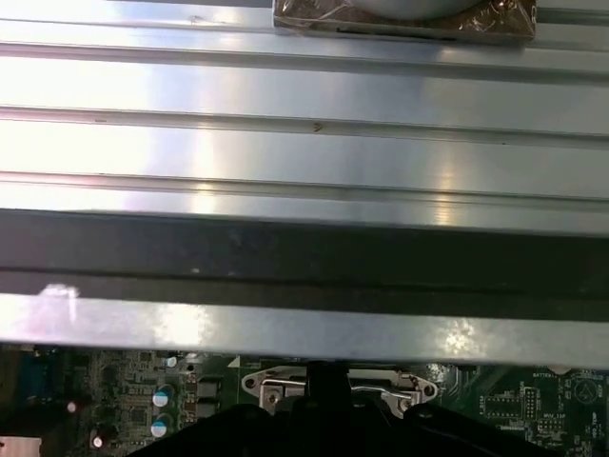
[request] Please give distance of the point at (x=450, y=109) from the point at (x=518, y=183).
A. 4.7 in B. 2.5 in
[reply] B. 2.5 in
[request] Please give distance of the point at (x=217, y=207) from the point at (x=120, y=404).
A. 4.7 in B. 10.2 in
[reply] A. 4.7 in
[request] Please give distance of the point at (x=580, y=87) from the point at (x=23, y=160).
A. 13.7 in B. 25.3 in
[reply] A. 13.7 in
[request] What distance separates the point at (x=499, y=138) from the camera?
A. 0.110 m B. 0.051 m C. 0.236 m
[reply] C. 0.236 m
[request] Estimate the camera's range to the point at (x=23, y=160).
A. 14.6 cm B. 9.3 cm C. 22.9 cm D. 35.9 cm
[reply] C. 22.9 cm
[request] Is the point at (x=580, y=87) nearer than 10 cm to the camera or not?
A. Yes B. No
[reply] B. No
